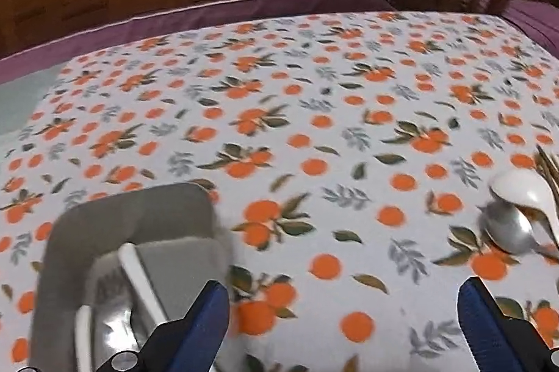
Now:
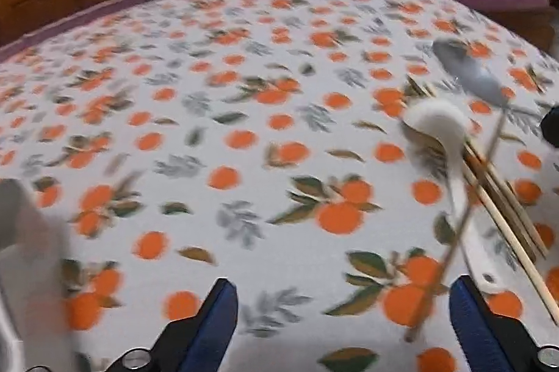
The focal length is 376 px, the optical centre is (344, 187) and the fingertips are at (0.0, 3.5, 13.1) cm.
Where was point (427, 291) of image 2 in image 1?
[550, 336]
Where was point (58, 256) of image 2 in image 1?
[227, 262]
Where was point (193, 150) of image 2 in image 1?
[359, 184]
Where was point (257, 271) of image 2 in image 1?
[423, 303]
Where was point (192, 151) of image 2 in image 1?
[358, 185]
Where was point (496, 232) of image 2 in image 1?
out of view
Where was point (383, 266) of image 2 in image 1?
[520, 311]
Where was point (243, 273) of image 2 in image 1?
[412, 303]
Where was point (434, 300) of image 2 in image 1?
[553, 343]
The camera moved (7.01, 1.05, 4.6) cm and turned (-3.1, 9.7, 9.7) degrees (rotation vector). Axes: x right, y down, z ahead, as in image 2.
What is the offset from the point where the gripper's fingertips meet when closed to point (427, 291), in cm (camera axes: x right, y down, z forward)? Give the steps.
Match in image 1: (550, 336)
Lens distortion: too large to triangulate
Depth by eye ~ 19.3 cm
Right of the camera ~ 4.4 cm
Down from the camera ~ 5.6 cm
Offset = (right, down, depth) - fingertips = (4.4, 5.6, 19.3) - (0.0, 3.5, 13.1) = (4.4, 2.1, 6.2) cm
Between the fingers? no
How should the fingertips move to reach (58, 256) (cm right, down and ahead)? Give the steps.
Match in image 1: (227, 262)
Lens distortion: too large to triangulate
Depth by eye ~ 18.3 cm
Right of the camera ~ -18.1 cm
Down from the camera ~ 4.3 cm
Offset = (right, down, depth) - fingertips = (-18.1, 4.3, 18.3) - (0.0, 3.5, 13.1) = (-18.1, 0.8, 5.2) cm
Between the fingers? no
